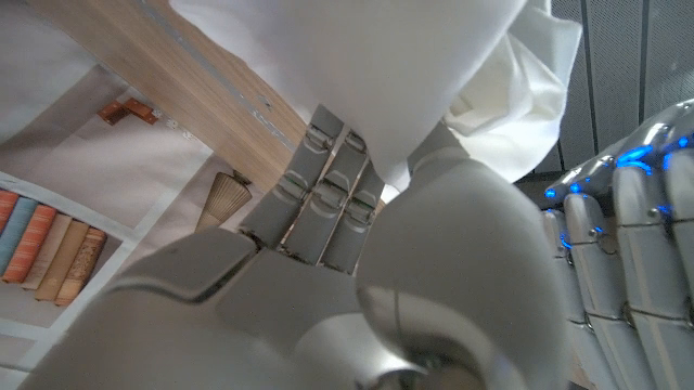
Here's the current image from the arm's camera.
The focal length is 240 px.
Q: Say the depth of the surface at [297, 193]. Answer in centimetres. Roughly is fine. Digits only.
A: 9
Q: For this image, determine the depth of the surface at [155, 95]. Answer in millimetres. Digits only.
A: 197
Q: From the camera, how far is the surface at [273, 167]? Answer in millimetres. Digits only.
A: 200
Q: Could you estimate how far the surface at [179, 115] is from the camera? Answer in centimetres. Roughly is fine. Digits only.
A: 21
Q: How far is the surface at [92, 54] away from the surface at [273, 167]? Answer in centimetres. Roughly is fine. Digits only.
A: 16
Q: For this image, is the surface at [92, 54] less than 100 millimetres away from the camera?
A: no
